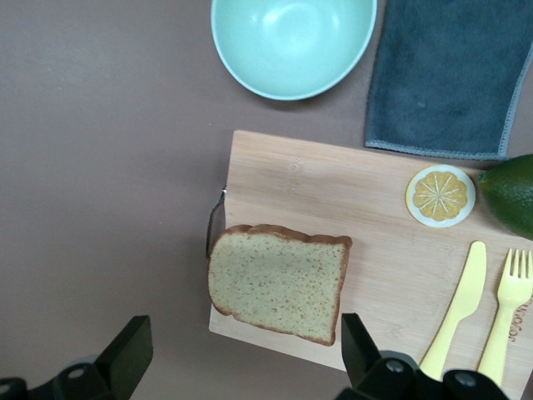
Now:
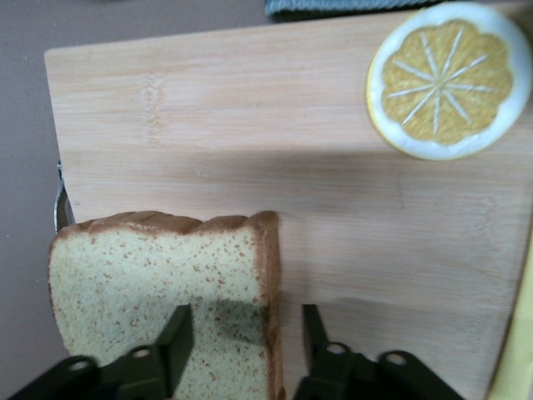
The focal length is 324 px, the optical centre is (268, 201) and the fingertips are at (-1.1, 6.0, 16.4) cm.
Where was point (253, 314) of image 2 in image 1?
[333, 286]
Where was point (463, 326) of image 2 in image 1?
[430, 302]
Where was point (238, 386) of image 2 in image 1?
[316, 322]
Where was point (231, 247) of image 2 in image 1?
[330, 252]
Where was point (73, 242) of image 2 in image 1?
[235, 237]
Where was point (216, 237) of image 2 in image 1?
[324, 246]
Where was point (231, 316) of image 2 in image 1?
[321, 286]
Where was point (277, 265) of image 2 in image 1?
[347, 263]
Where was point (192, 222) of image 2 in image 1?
[305, 235]
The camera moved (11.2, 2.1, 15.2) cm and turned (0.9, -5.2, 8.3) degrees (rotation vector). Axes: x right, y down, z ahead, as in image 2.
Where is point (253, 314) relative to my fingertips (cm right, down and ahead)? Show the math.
In image 1: (333, 286)
Lens distortion: small
Corrected for the turn = (333, 286) rotated by (-0.9, 5.2, -8.3) degrees = (377, 281)
Disparity in x = 377 - 253 = 124 px
Pixels from centre = 377 - 268 = 109 px
Depth = (focal length * move right - pixels from centre * move ahead) / disparity = (324 * 11.2 - 109 * 15.2) / 124 = (3628.8 - 1656.8) / 124 = 1972 / 124 = 15.9 cm
Right of the camera = (x - centre x) * depth / focal length = (253 - 268) * 15.9 / 324 = -0.7 cm
Down from the camera = (y - centre y) * depth / focal length = (314 - 201) * 15.9 / 324 = 5.5 cm
From the fingertips = (right, down, depth) - fingertips = (-0.7, 5.5, 15.9) - (-1.1, 6.0, 16.4) = (0.4, -0.5, -0.5) cm
If I closed now, would that point be between the fingertips? yes
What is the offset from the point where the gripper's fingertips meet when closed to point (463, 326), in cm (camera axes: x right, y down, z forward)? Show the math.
In image 1: (430, 302)
Lens distortion: small
Corrected for the turn = (430, 302) rotated by (-0.9, 5.2, -8.3) degrees = (484, 285)
Disparity in y = 285 - 326 = -41 px
Pixels from centre = 285 - 201 = 84 px
Depth = (focal length * move down - pixels from centre * move ahead) / disparity = (324 * 2.1 - 84 * 15.2) / (-41) = (680.4 - 1276.8) / (-41) = -596.4 / (-41) = 14.5 cm
Right of the camera = (x - centre x) * depth / focal length = (463 - 268) * 14.5 / 324 = 8.7 cm
Down from the camera = (y - centre y) * depth / focal length = (326 - 201) * 14.5 / 324 = 5.6 cm
From the fingertips = (right, down, depth) - fingertips = (8.7, 5.6, 14.5) - (-1.1, 6.0, 16.4) = (9.8, -0.4, -1.9) cm
If I closed now, would that point be between the fingertips? no
